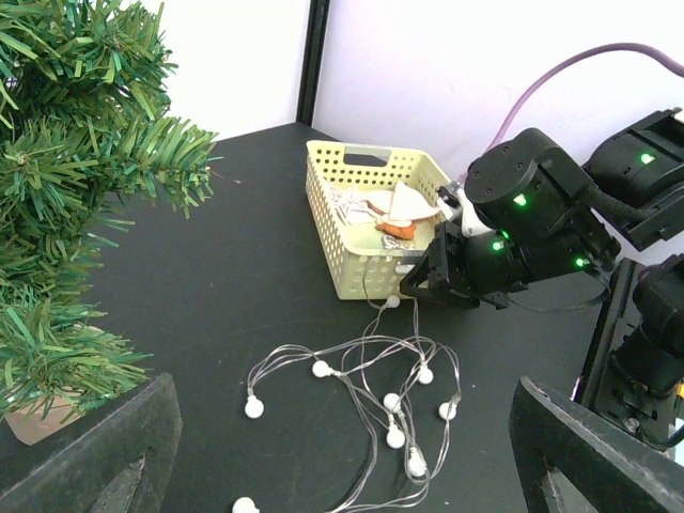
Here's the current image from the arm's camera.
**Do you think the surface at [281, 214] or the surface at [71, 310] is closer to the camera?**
the surface at [71, 310]

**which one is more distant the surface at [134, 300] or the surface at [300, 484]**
the surface at [134, 300]

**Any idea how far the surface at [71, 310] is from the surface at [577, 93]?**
around 0.75 m

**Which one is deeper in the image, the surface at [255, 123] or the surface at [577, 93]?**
the surface at [255, 123]

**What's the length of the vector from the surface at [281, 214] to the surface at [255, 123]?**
around 0.37 m

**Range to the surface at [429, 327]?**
around 0.49 m

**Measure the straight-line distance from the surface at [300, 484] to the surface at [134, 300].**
around 0.26 m

